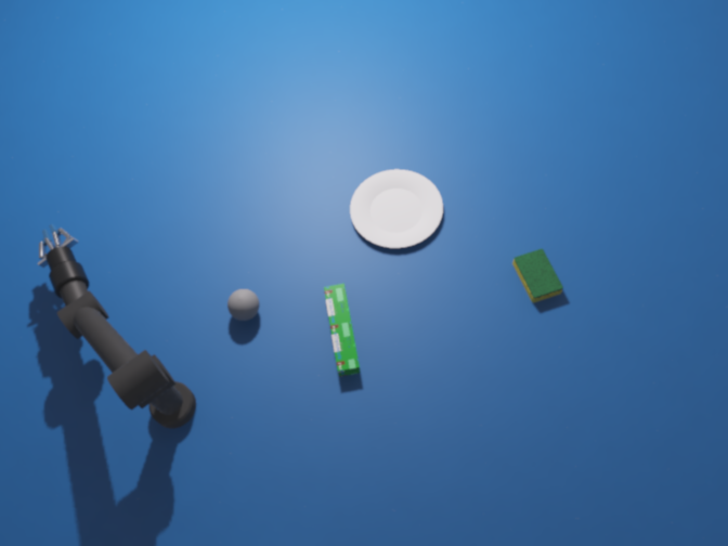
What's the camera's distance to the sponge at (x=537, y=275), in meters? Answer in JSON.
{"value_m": 1.44}
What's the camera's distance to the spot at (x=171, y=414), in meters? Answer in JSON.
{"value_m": 1.34}
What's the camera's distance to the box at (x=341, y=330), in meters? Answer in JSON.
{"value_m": 1.40}
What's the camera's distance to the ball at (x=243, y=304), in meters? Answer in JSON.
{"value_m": 1.41}
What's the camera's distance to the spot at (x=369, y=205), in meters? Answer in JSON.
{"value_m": 1.57}
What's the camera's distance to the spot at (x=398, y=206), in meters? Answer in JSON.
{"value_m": 1.56}
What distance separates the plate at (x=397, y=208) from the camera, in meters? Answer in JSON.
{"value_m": 1.56}
